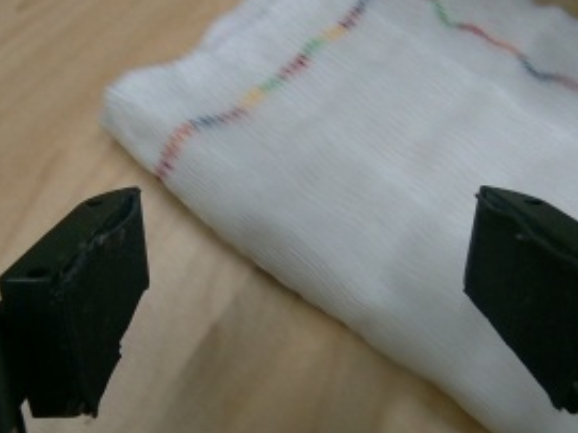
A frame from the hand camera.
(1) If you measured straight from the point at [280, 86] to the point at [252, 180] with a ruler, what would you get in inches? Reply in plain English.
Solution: roughly 1.6 in
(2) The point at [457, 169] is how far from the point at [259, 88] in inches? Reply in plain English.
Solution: ~2.8 in
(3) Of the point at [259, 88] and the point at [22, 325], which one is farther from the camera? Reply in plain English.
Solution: The point at [259, 88], it's more distant.
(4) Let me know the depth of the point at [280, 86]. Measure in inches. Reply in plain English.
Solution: Close to 6.4 in.
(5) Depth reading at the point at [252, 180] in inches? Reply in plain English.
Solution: That's 5.6 in.
